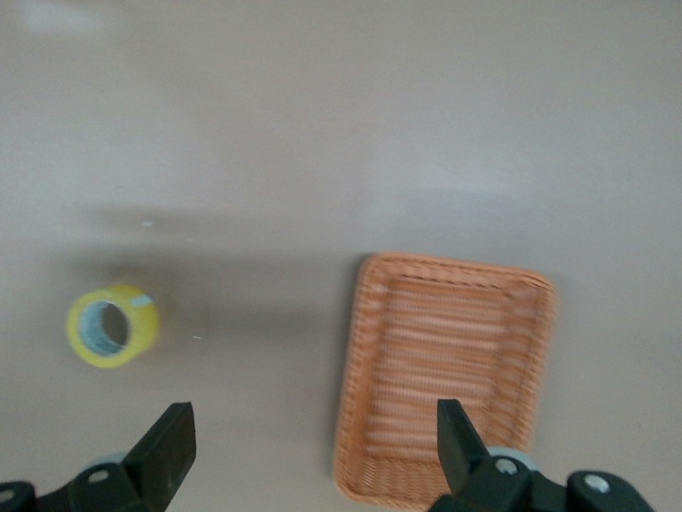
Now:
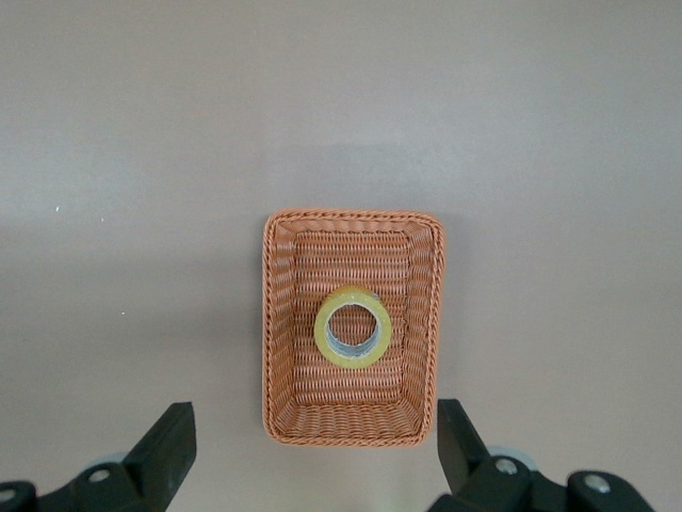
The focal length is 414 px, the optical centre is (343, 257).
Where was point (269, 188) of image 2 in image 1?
[365, 227]
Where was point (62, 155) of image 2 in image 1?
[160, 173]
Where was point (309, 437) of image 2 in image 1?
[382, 497]
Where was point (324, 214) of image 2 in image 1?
[425, 262]
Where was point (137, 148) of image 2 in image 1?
[237, 173]
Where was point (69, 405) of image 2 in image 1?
[130, 428]
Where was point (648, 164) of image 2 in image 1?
out of view
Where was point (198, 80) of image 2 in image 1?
[307, 111]
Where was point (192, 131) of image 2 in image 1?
[294, 162]
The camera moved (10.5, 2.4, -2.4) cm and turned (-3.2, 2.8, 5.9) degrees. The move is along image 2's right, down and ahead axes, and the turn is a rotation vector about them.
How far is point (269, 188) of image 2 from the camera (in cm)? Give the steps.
Match in image 1: (365, 227)
Lens distortion: small
Without the rotation = (365, 227) rotated by (3.2, -2.8, -5.9) degrees = (340, 203)
Disparity in x = 340 - 269 = 71 px
Pixels from centre = 340 - 343 = -3 px
Depth = (focal length × move right - pixels from centre × move ahead) / disparity = (414 × 10.5 - (-3) × (-2.4)) / 71 = (4347 - 7.2) / 71 = 4339.8 / 71 = 61.1 cm
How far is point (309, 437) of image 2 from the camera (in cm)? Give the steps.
Match in image 1: (382, 497)
Lens distortion: small
Without the rotation = (382, 497) rotated by (3.2, -2.8, -5.9) degrees = (383, 462)
Disparity in x = 383 - 309 = 74 px
Pixels from centre = 383 - 343 = 40 px
Depth = (focal length × move right - pixels from centre × move ahead) / disparity = (414 × 10.5 - 40 × (-2.4)) / 74 = (4347 - (-96)) / 74 = 4443 / 74 = 60.0 cm
